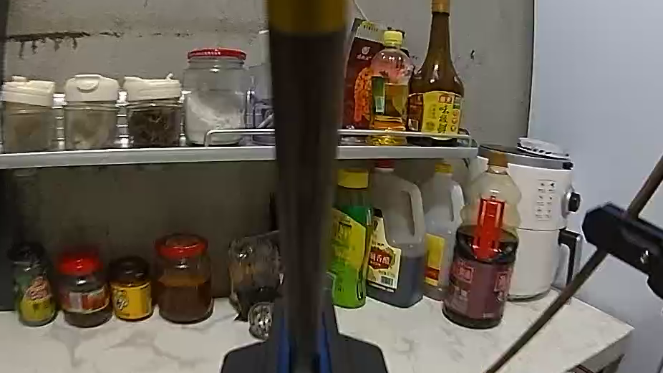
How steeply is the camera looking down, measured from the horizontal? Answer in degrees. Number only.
12
